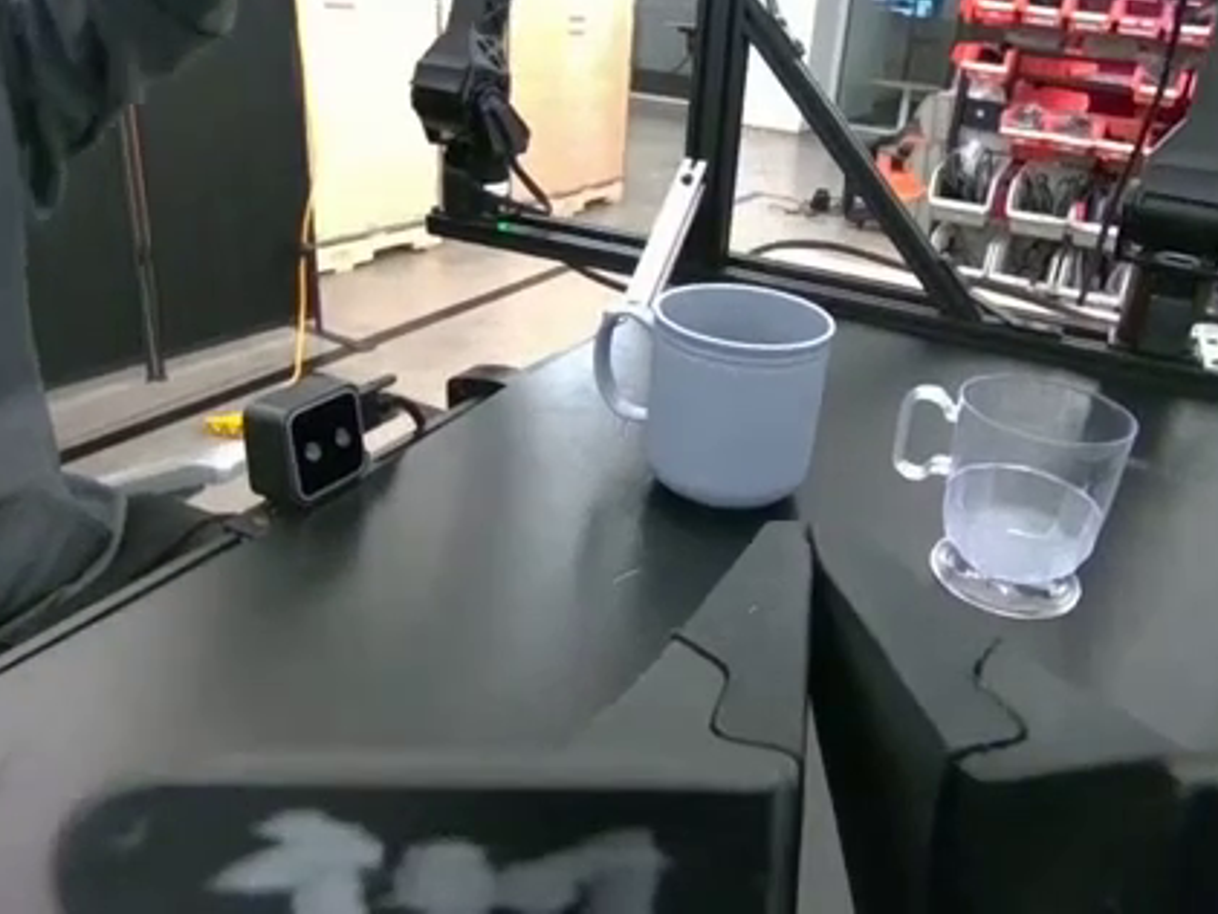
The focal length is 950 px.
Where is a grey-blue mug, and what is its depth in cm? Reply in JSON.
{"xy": [710, 426], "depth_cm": 42.8}
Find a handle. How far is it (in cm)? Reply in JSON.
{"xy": [927, 394], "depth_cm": 41.9}
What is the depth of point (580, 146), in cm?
365.4
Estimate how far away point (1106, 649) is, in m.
0.385
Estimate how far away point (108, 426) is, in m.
2.215
